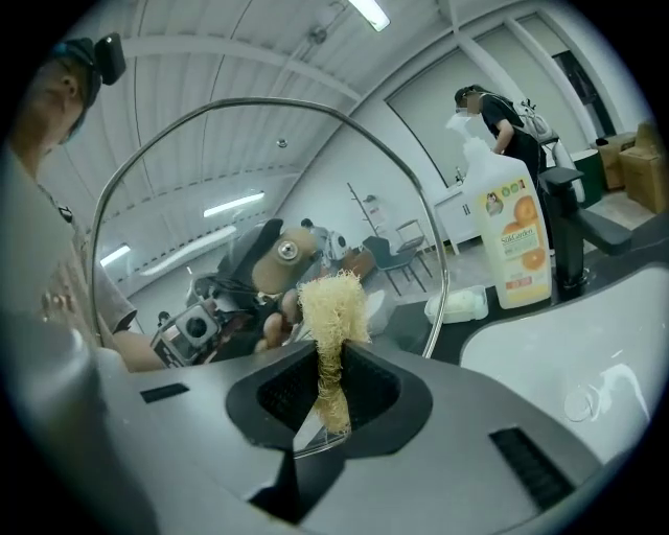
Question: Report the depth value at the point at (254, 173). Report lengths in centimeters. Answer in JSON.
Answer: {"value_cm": 250.6}

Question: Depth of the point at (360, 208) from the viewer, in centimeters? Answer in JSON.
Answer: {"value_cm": 293.0}

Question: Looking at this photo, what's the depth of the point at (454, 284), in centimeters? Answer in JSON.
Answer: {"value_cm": 141.3}

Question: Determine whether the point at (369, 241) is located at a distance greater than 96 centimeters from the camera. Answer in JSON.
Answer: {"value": true}

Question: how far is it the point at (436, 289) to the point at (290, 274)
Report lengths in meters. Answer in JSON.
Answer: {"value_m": 1.858}

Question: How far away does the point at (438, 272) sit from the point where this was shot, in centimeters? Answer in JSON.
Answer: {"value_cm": 182.1}

